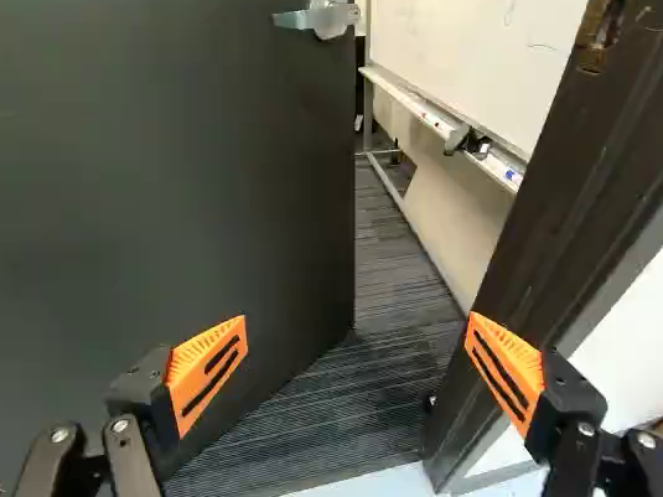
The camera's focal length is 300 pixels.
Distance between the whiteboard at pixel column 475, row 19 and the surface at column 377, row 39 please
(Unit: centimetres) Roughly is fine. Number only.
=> 98
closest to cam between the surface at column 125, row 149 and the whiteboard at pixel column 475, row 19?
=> surface at column 125, row 149
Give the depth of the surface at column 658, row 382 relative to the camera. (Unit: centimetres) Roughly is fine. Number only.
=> 52
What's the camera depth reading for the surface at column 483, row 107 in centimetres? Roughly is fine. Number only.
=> 85
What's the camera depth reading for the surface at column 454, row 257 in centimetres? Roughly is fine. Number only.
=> 133
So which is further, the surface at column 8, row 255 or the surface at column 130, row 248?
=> surface at column 130, row 248
